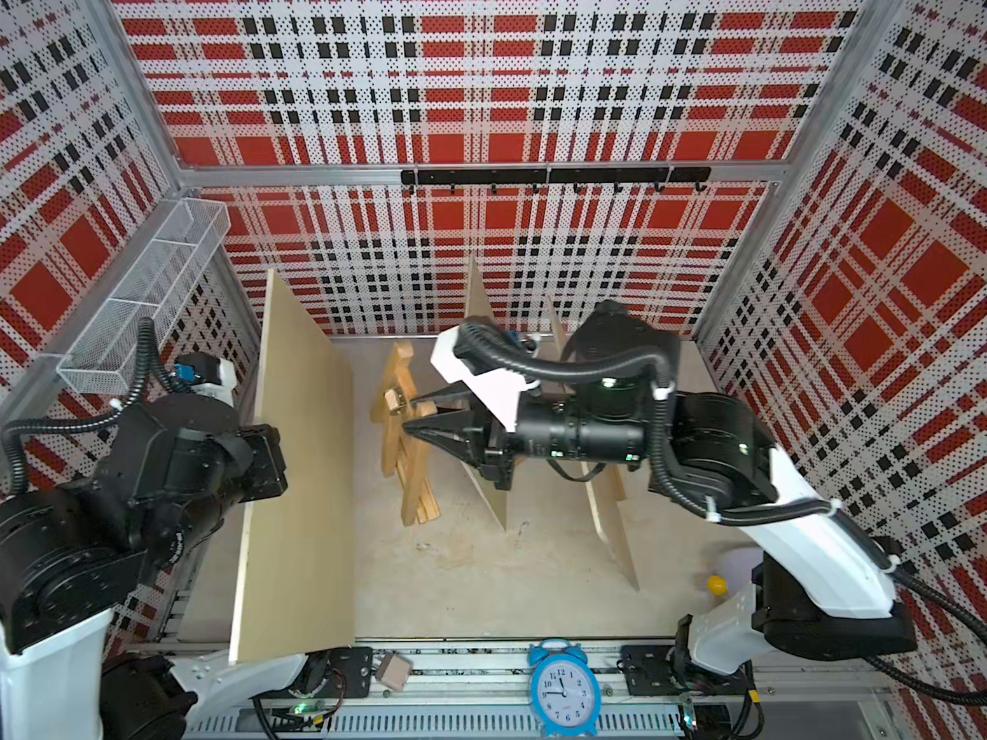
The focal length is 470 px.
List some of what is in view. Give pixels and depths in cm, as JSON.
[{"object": "blue alarm clock", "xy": [567, 696], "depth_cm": 70.8}, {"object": "small brown square block", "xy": [394, 671], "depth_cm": 73.6}, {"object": "black hook rail", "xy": [659, 177], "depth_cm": 90.9}]
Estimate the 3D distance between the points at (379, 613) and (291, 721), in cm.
19.5
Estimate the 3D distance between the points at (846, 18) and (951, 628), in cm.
92.3
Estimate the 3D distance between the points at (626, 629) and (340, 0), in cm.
111.9
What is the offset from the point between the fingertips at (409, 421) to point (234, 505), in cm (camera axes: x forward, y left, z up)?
-1.2, 15.8, -7.7
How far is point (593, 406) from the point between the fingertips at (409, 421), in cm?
17.9
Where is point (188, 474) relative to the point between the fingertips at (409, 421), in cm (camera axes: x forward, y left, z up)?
-11.2, 14.2, -2.8
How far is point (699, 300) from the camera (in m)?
1.187
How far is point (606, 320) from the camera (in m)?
0.334
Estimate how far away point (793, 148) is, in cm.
88.4
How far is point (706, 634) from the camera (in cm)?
59.8
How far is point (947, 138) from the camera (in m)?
0.638
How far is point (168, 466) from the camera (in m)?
0.319
